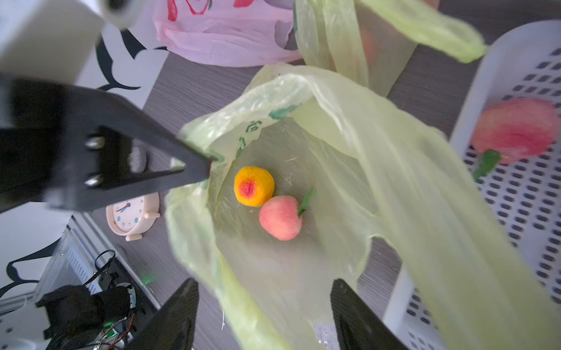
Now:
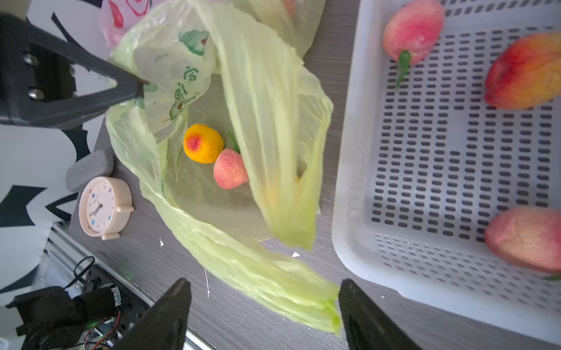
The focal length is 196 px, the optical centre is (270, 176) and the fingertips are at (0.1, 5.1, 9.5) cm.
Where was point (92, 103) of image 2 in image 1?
[153, 187]
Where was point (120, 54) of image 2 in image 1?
[197, 134]
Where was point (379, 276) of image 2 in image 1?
out of view
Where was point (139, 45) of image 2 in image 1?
[225, 132]
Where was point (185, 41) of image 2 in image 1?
[274, 114]
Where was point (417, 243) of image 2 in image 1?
out of view
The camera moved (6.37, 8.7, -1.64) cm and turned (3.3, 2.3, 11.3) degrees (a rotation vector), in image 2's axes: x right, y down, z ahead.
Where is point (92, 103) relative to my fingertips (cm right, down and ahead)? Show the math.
In image 1: (153, 187)
Lens distortion: small
With the camera's turn undone = (153, 187) rotated by (-3.3, -2.3, -11.3) degrees = (147, 223)
Parallax in y = 223 − 103 = 120 px
Pixels from centre = 223 − 176 = 47 px
Depth = (focal length × move down − pixels from centre × move ahead) / parallax = (196 × 8.7 − 47 × (-1.64)) / 120 = (1705.2 − (-77.08)) / 120 = 1782.28 / 120 = 14.9 cm
Right of the camera ≈ -13.5 cm
Down from the camera ≈ -5.2 cm
From the fingertips = (right, down, depth) − fingertips = (-13.5, -5.2, 14.9) − (0.1, 5.1, 9.5) = (-13.6, -10.3, 5.4) cm
If I closed now, would that point be between the fingertips? no
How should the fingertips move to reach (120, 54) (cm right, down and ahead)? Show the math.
In image 1: (197, 134)
Lens distortion: small
With the camera's turn undone = (197, 134) rotated by (-3.3, -2.3, -11.3) degrees = (183, 161)
Parallax in y = 161 − 54 = 107 px
Pixels from centre = 161 − 176 = -15 px
Depth = (focal length × move down − pixels from centre × move ahead) / parallax = (196 × 8.7 − (-15) × (-1.64)) / 107 = (1705.2 − 24.6) / 107 = 1680.6 / 107 = 15.7 cm
Right of the camera ≈ -12.0 cm
Down from the camera ≈ -9.1 cm
From the fingertips = (right, down, depth) − fingertips = (-12.0, -9.1, 15.7) − (0.1, 5.1, 9.5) = (-12.1, -14.2, 6.2) cm
If I closed now, would that point be between the fingertips? no
